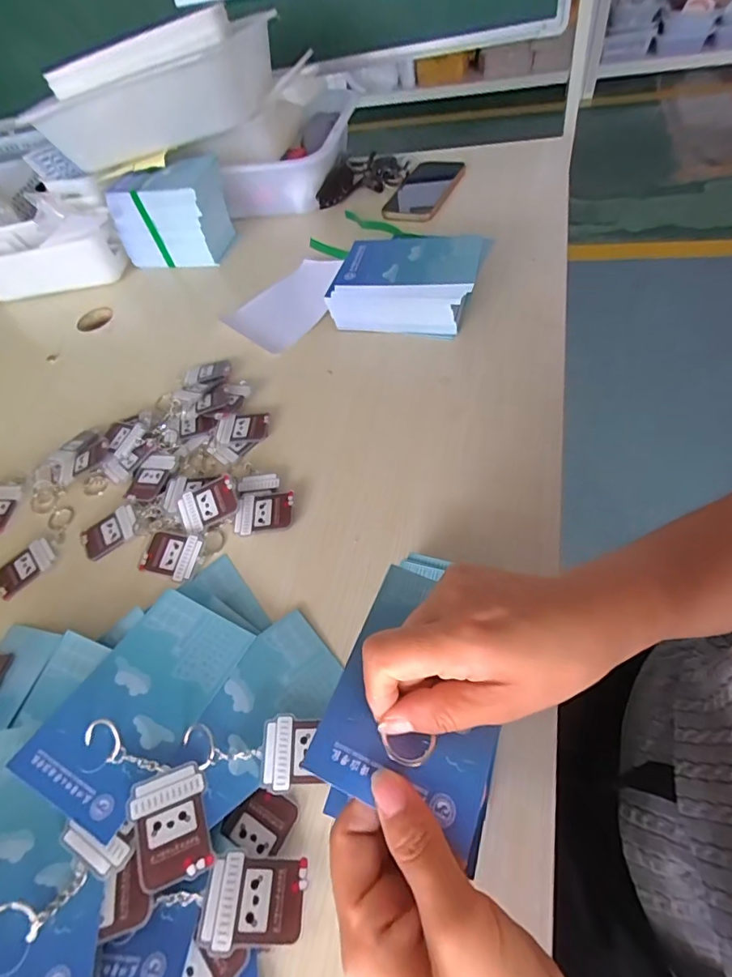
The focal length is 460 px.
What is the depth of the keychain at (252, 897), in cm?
24.1
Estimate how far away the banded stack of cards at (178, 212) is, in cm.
65.2
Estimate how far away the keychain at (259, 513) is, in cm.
39.1
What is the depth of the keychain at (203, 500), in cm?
39.7
